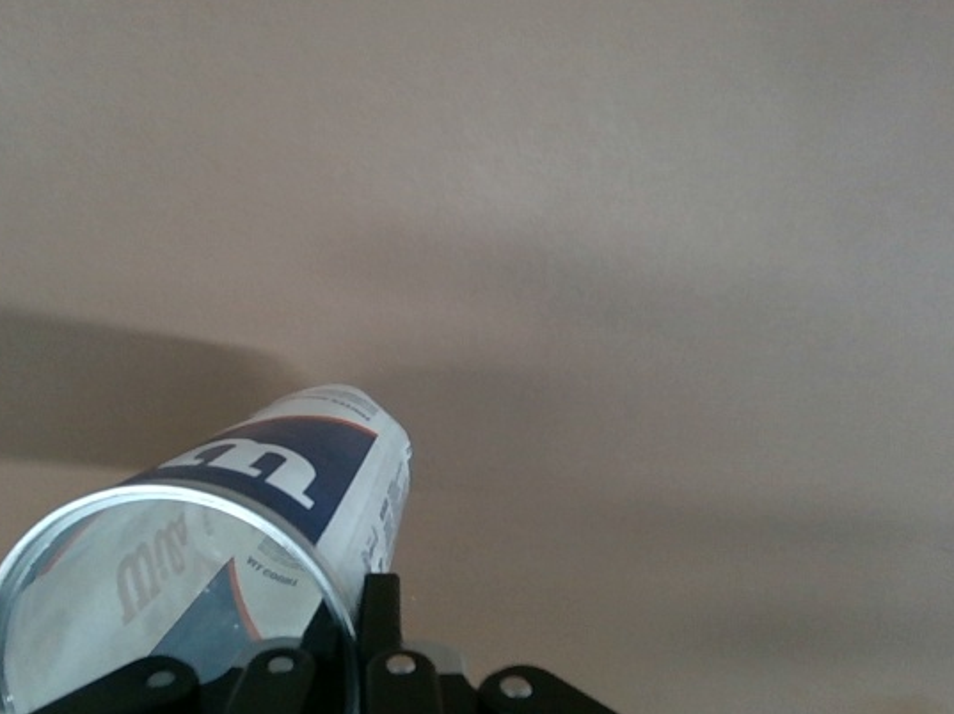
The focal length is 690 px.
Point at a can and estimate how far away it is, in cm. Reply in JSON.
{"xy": [208, 558], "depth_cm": 21.6}
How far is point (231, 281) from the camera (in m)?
0.364
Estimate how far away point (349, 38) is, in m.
0.343
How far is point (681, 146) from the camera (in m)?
0.410
